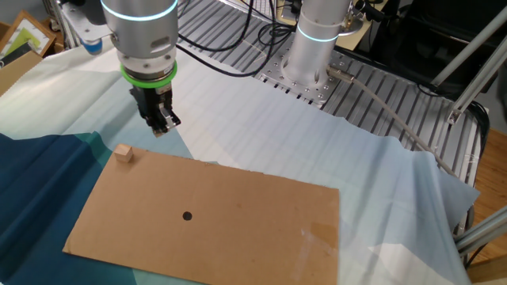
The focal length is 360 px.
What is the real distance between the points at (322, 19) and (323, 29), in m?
0.032
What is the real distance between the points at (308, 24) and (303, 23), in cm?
1.9
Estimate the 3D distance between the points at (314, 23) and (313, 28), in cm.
1.7
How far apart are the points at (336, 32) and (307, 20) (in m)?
0.092
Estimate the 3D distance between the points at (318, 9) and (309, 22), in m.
0.049
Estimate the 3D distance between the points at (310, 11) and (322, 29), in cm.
6.1
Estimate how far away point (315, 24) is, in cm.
98.2
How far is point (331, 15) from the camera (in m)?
0.954
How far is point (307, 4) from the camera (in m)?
0.969
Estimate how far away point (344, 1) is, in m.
0.932
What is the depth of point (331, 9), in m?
0.941
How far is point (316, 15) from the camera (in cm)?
96.3
